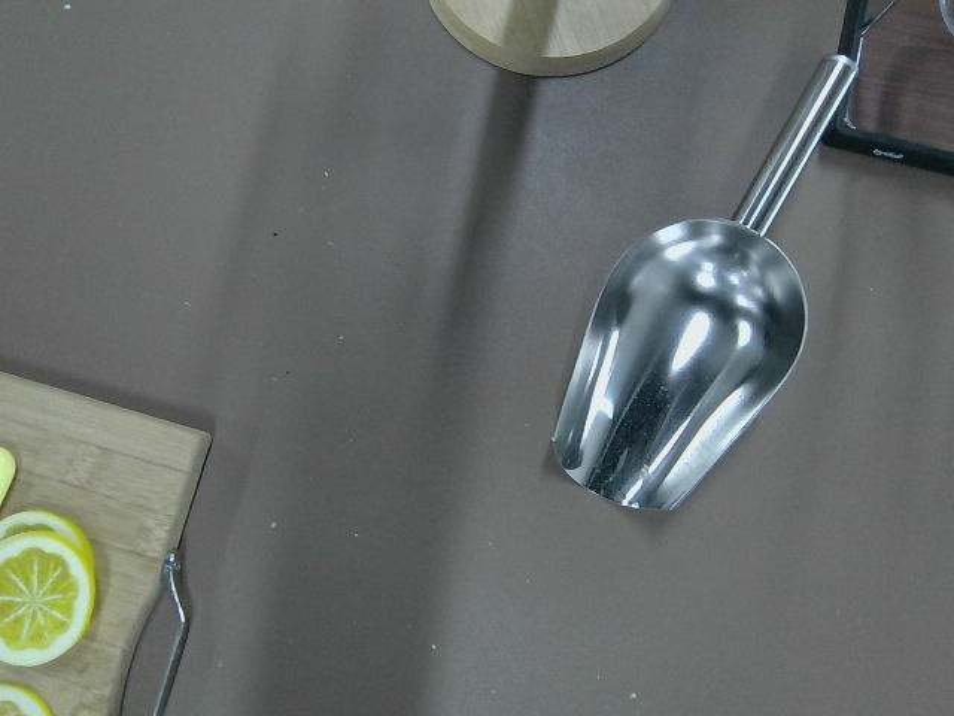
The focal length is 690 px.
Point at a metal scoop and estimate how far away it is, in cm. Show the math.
Location: (693, 339)
Opposite edges: (656, 232), (803, 331)
Apparent size = sqrt((803 - 656)^2 + (331 - 232)^2) = 177 px
Real size ≈ 8.4 cm
Depth = focal length * real size / apparent size = 690 * 8.4 / 177 = 32.7 cm
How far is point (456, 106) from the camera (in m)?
0.387
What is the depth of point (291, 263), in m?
0.377
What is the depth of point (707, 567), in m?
0.356
